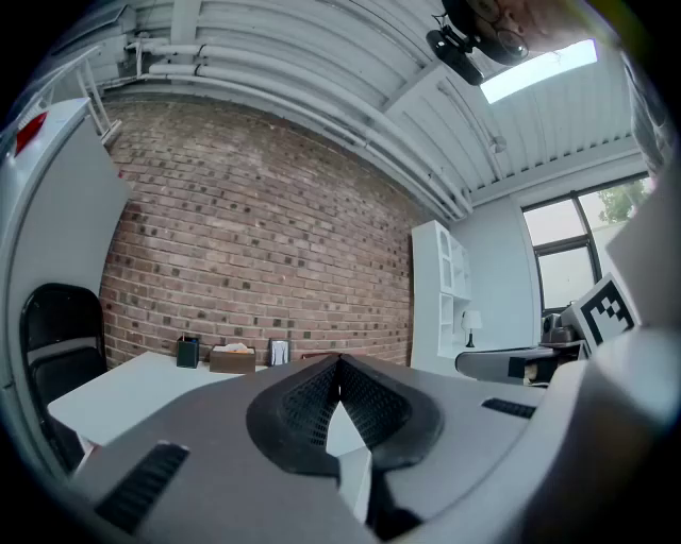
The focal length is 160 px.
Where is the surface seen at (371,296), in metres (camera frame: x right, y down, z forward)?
(0.249, 0.170, 1.179)

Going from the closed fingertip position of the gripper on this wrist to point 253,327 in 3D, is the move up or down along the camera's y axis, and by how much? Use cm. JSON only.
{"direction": "down", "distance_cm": 22.0}

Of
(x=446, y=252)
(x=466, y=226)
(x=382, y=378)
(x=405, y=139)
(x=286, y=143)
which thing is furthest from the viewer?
(x=466, y=226)

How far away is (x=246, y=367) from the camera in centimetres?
58.9

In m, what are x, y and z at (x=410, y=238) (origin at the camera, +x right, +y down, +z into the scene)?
(0.743, -0.374, 1.562)

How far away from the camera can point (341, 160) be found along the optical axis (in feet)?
3.961

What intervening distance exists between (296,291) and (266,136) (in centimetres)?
112.1

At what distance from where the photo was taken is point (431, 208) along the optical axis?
6.624ft

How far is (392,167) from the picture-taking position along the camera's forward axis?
138.5cm

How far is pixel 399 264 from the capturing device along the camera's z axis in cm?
140.4

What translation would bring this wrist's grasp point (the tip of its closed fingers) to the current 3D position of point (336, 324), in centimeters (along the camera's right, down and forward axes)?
(-2.0, 26.9, 88.7)

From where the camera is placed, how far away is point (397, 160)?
135.4 centimetres

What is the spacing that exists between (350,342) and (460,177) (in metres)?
2.573

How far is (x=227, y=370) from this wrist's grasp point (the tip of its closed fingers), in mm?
741

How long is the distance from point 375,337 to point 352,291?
15.88 inches

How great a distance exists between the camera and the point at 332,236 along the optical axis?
1.063m

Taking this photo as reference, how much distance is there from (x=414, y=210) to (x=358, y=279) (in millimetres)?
1241

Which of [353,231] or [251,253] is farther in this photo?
[353,231]

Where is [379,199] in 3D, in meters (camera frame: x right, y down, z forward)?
(0.379, -0.704, 1.391)

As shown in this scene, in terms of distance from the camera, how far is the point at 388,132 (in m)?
1.086

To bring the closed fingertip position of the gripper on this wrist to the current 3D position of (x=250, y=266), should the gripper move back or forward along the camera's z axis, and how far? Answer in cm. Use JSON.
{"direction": "forward", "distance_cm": 66.4}

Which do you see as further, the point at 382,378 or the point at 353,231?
the point at 353,231

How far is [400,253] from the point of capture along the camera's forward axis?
1.435m

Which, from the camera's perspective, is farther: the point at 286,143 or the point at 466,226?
the point at 466,226

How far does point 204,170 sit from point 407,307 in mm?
1815

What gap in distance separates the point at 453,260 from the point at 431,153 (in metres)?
1.308

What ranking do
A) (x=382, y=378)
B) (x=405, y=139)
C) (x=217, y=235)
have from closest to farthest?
(x=382, y=378) → (x=217, y=235) → (x=405, y=139)
